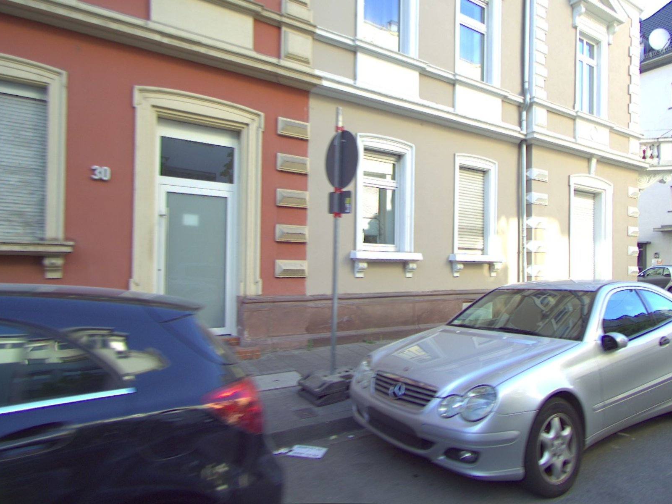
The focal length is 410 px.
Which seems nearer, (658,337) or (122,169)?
(658,337)

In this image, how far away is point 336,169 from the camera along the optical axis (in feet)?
13.9

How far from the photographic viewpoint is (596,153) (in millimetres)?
10804

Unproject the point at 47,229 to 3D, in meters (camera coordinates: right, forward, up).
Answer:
(-3.44, 4.92, 0.25)

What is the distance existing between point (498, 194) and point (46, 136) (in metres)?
8.28

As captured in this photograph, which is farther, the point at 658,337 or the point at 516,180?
the point at 516,180

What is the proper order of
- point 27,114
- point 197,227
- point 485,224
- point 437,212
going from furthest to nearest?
1. point 485,224
2. point 437,212
3. point 197,227
4. point 27,114

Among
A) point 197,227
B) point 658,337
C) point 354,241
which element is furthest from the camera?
point 354,241

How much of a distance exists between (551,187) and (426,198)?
3.91 m

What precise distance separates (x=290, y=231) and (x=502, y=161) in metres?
5.55

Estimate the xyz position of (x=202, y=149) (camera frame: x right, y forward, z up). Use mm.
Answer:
(-2570, 7962, 1900)

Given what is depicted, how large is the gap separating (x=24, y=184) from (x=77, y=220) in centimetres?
69

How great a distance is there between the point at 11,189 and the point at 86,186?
0.78m

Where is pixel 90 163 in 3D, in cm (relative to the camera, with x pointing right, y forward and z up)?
(-304, 514, 106)

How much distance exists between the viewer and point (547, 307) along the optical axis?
501cm

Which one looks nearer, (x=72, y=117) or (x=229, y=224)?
(x=72, y=117)

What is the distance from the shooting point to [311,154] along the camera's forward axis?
6.82m

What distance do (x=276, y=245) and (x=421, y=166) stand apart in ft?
11.2

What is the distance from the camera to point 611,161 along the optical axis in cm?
1139

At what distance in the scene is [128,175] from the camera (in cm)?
537

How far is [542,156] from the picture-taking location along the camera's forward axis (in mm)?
9805

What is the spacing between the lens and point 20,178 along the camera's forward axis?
496 centimetres

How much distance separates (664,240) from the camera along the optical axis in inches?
899
